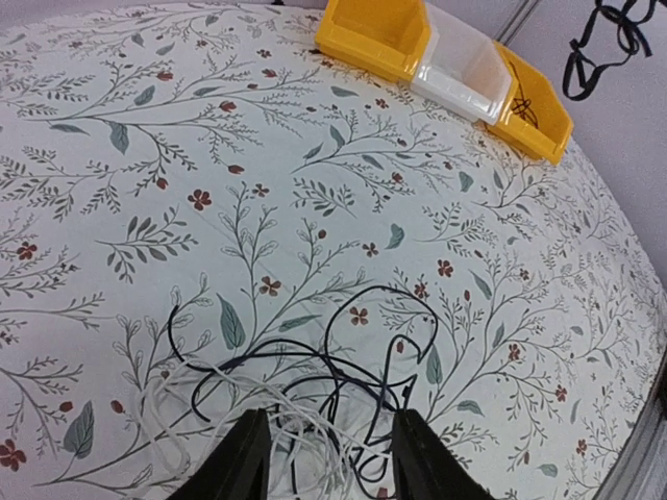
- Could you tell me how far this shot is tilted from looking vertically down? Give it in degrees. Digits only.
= 35
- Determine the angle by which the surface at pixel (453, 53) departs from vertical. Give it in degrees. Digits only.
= 1
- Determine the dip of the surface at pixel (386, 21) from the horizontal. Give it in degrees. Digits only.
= 85
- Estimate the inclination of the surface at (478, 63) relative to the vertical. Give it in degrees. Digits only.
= 1
